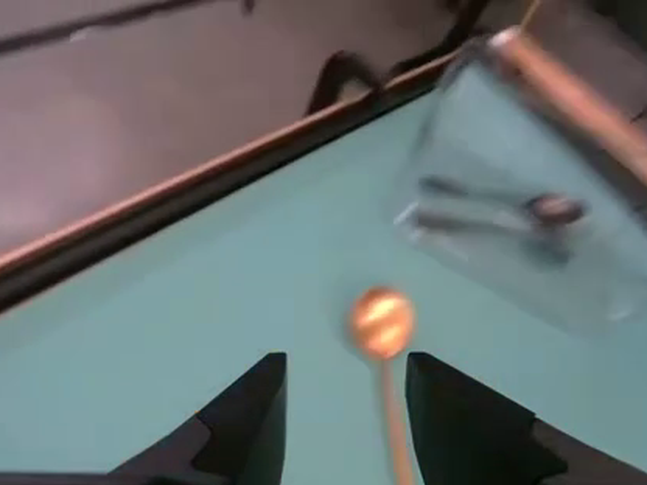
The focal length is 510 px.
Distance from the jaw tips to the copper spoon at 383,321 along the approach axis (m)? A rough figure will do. About 0.25 metres, forward only.
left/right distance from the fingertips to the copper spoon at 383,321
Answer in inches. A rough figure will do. Something like 2 inches right.
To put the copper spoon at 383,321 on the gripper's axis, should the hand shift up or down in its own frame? You'd move down.
